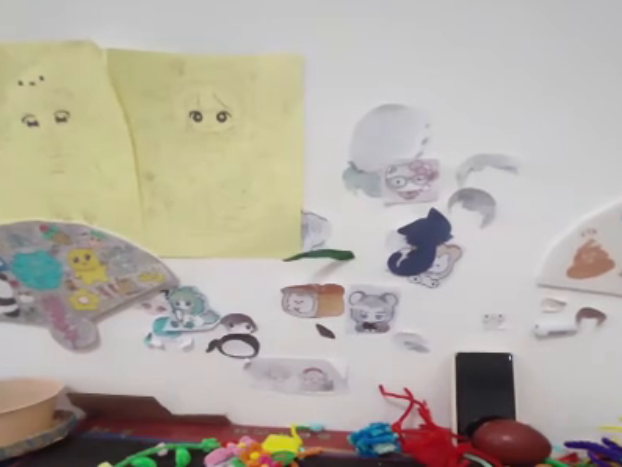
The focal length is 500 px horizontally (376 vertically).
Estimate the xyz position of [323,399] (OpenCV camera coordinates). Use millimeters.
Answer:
(17, 304, 640)

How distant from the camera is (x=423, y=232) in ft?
1.964

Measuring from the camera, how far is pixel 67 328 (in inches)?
26.45

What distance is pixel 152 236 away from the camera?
0.639 m

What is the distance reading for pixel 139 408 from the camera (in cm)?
67.8

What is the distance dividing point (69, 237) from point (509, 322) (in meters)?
0.575

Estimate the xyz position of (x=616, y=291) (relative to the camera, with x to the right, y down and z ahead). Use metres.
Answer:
(0.368, 0.094, 0.577)

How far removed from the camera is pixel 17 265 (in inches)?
26.24

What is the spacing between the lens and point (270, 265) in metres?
0.631

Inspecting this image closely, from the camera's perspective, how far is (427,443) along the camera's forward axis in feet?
1.663

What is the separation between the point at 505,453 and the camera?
0.488 meters

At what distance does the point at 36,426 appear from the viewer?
586 millimetres

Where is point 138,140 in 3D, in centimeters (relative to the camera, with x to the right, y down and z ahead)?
(-19.8, -13.3, 62.4)
